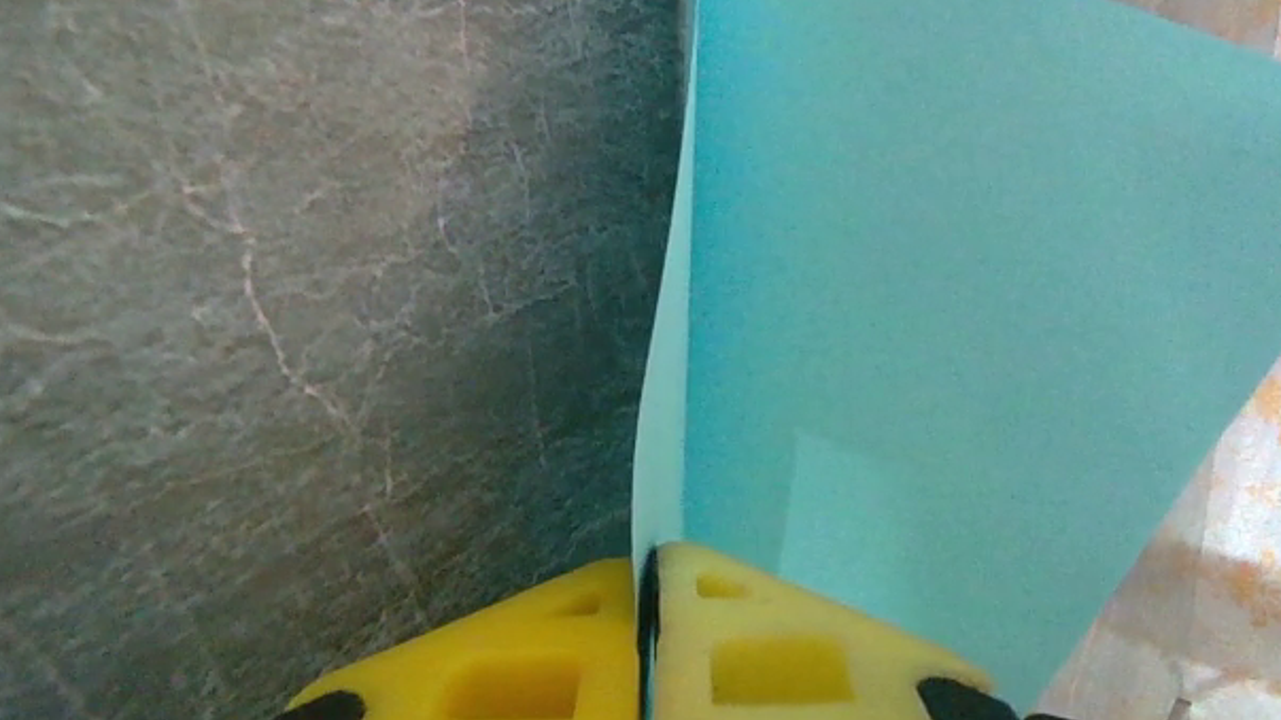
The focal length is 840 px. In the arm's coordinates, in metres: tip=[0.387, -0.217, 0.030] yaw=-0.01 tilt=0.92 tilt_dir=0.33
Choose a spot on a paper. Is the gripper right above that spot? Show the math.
Paper: pixel (1010, 234)
Where the gripper would land: (568, 548)
Error right in the picture ~ 0.054 m
Error up in the picture ~ 0.036 m
Picture right, in the arm's axes = (cos(yaw), sin(yaw)) = (cos(-0.01), sin(-0.01)) = (1.000, -0.010)
Picture up, in the arm's axes = (-sin(yaw), cos(yaw)) = (0.010, 1.000)
Move = error right * picture right + error up * picture up = 0.054 * (1.000, -0.010) + 0.036 * (0.010, 1.000) = (0.054, 0.035) m
New position = tip + move = (0.387, -0.217) + (0.054, 0.035) = (0.441, -0.182) m
Distance to move = sqrt(0.054**2 + 0.035**2) = 0.064 m
Lined up (within 0.02 m)? 0.064 >= 0.02, so no
